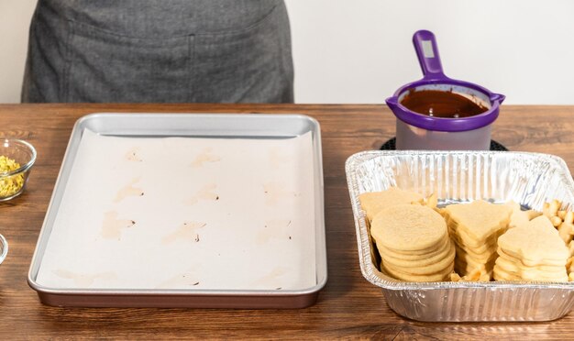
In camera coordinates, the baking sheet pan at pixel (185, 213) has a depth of 5.0 ft.
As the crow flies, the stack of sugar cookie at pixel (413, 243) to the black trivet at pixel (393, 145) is 1.2 ft.
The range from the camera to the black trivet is 5.5 ft.
